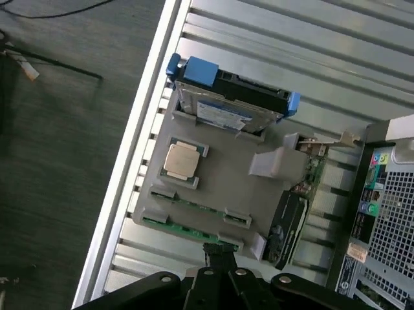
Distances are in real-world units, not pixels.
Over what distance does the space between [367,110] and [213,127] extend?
0.779 feet

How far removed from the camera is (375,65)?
38.9cm

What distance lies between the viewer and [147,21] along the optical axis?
1244mm

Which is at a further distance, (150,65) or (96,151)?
(96,151)

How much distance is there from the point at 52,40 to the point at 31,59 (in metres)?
0.13

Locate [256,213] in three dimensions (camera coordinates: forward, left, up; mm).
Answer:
(366, -72, -80)

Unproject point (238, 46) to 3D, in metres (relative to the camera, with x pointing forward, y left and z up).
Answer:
(0.383, -0.048, 0.169)

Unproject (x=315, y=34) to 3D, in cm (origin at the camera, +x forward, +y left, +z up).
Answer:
(38.6, -16.6, 18.9)

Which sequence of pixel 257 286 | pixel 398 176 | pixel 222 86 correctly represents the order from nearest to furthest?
pixel 257 286
pixel 222 86
pixel 398 176

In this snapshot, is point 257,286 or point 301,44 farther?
point 301,44

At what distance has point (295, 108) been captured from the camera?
21.3 centimetres

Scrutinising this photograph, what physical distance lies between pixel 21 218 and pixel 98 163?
440 millimetres

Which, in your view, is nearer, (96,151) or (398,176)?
(398,176)

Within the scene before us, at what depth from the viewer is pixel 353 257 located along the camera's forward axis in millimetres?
347

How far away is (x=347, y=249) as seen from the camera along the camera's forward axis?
14.08 inches

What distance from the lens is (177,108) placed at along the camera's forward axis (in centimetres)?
33.7

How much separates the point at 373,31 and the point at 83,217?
1248 mm

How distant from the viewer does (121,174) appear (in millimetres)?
371

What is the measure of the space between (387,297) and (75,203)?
1.22 metres

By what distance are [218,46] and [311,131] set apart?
0.19 m

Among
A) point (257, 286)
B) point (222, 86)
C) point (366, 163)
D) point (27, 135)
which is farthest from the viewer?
point (27, 135)

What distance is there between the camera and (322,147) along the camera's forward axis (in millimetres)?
296

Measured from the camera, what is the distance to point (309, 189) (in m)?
0.30
